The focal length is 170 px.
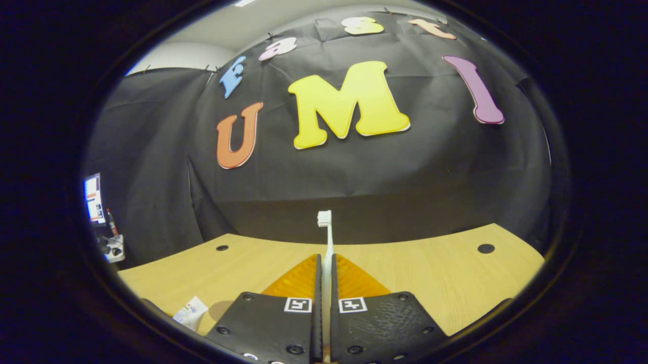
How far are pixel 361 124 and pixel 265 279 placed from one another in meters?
0.507

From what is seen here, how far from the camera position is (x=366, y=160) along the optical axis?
1.317 feet

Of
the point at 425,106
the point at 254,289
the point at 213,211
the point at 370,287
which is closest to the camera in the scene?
the point at 370,287

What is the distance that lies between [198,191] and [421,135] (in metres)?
0.987

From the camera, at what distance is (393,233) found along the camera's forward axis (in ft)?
1.306

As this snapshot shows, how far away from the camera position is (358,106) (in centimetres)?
40.0

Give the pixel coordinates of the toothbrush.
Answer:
(329,248)

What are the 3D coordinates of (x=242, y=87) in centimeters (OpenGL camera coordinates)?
(-42.0, 55.9, -57.6)

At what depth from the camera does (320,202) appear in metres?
0.450

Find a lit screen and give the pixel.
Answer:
[93,197]

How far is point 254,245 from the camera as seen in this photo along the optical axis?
49.4 centimetres

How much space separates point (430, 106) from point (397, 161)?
20.7cm

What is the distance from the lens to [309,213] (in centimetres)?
46.6

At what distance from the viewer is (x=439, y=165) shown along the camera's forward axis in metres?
0.326

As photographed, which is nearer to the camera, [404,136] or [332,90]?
[404,136]

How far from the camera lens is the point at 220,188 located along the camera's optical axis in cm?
60.1

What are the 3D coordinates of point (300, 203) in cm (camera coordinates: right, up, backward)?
(-7.5, -5.7, -47.1)

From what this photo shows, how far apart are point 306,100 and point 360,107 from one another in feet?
0.611

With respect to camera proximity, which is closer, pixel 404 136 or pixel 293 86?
pixel 404 136
